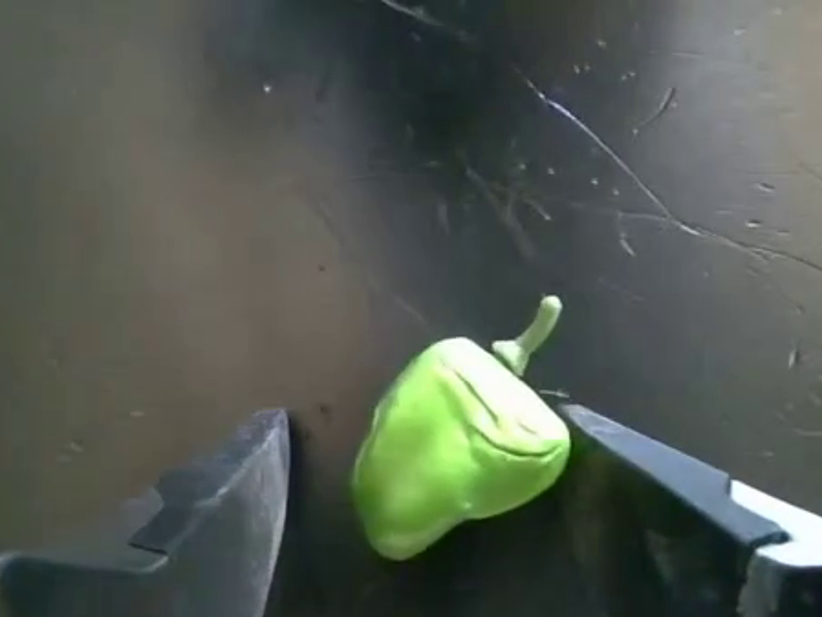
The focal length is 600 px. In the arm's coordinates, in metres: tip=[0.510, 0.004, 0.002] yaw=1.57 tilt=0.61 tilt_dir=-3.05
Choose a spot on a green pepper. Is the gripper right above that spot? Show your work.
Green pepper: at (456, 445)
Spot straight below the gripper: (431, 433)
Offset right in the picture ≈ 0.003 m
Offset up in the picture ≈ -0.003 m
Picture right, in the arm's axes = (cos(yaw), sin(yaw)) = (cos(1.57), sin(1.57)) = (0.001, 1.000)
Picture up, in the arm's axes = (-sin(yaw), cos(yaw)) = (-1.000, 0.001)
Move = offset right × picture right + offset up × picture up = 0.003 × (0.001, 1.000) + (-0.003) × (-1.000, 0.001) = (0.003, 0.003) m
New position = tip + move = (0.510, 0.004) + (0.003, 0.003) = (0.513, 0.007) m
Length of the move = √(0.003² + 0.003²) = 0.004 m
Lined up (within 0.02 m)? 0.004 < 0.02, so yes
